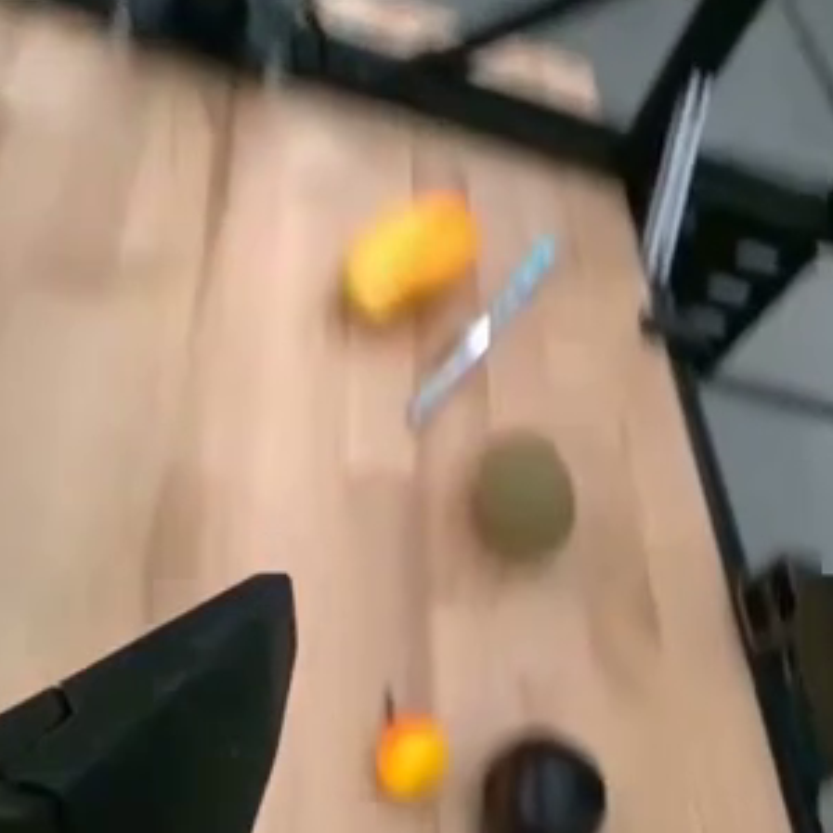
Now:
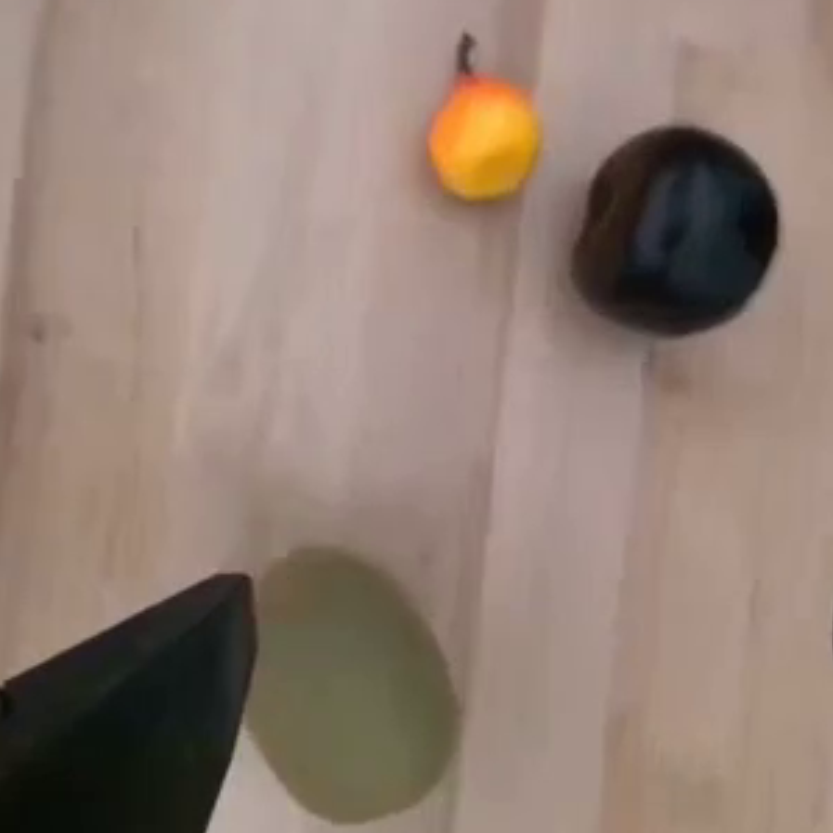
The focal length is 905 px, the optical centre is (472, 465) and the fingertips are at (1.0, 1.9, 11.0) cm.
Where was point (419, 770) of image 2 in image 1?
out of view
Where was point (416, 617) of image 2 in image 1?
out of view
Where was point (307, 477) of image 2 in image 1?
out of view
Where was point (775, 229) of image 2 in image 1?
[602, 790]
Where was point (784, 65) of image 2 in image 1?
[584, 682]
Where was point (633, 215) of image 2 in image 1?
[515, 797]
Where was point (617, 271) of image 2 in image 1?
out of view
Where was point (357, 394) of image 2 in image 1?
out of view
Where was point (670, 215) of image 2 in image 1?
[537, 794]
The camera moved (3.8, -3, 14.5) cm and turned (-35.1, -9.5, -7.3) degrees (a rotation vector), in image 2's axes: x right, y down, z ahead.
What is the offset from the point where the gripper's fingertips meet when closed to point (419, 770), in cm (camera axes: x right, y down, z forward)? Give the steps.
Same point in image 1: out of view, so can't triangulate
Depth by eye ≈ 22.4 cm
Right of the camera = (x - centre x) · depth / focal length = (419 - 472) · 22.4 / 905 = -1.3 cm
Down from the camera = (y - centre y) · depth / focal length = (770 - 465) · 22.4 / 905 = 7.5 cm
Offset = (right, down, depth) - fingertips = (-1.3, 7.5, 22.4) - (1.0, 1.9, 11.0) = (-2.3, 5.6, 11.4) cm
Would the fingertips close on that exact spot? no
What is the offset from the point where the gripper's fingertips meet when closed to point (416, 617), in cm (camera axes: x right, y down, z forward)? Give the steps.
Same point in image 1: out of view, so can't triangulate
Depth by eye ≈ 24.3 cm
Right of the camera = (x - centre x) · depth / focal length = (416 - 472) · 24.3 / 905 = -1.5 cm
Down from the camera = (y - centre y) · depth / focal length = (617 - 465) · 24.3 / 905 = 4.1 cm
Offset = (right, down, depth) - fingertips = (-1.5, 4.1, 24.3) - (1.0, 1.9, 11.0) = (-2.5, 2.2, 13.3) cm
Would the fingertips close on that exact spot? no
